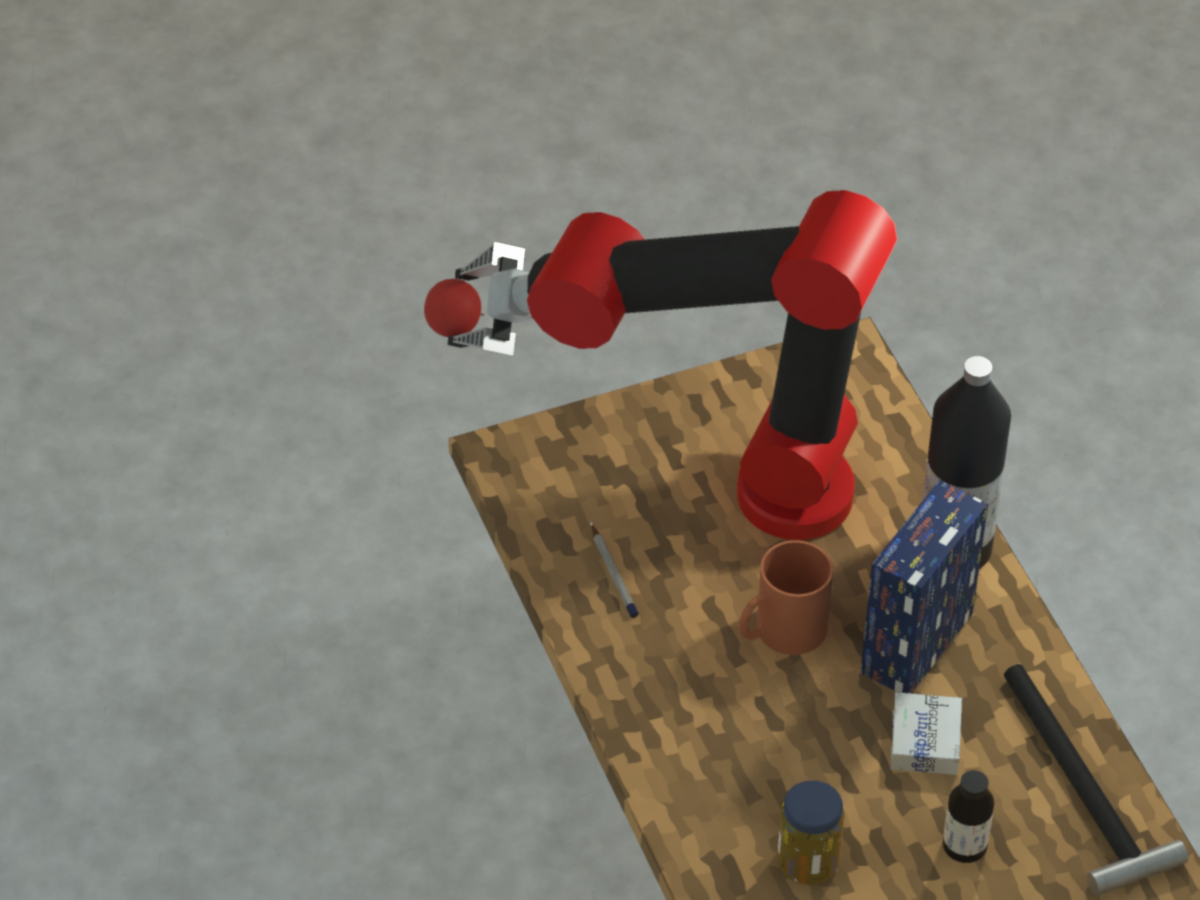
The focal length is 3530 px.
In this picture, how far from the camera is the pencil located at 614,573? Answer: Approx. 4.10 m
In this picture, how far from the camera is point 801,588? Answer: Approx. 4.06 m
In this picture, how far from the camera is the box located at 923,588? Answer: Approx. 3.85 m
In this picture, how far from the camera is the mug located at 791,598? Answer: Approx. 3.96 m
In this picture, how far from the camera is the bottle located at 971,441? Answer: Approx. 3.94 m
